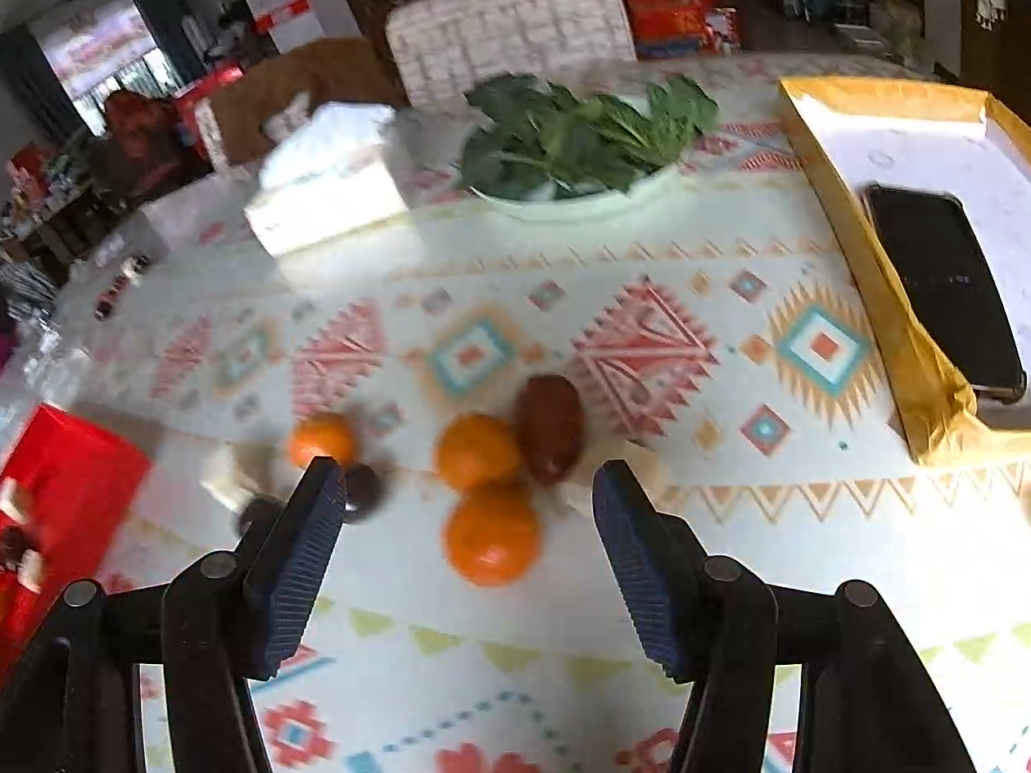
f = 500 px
Input: Planning a pinch grasp on the red date at (x=550, y=425): how wide is it? Roughly is fine.
Output: I'd estimate 3 centimeters.
Input: What's the depth to the red tray at (x=73, y=467)? Roughly is fine.
Output: I'd estimate 33 centimeters.
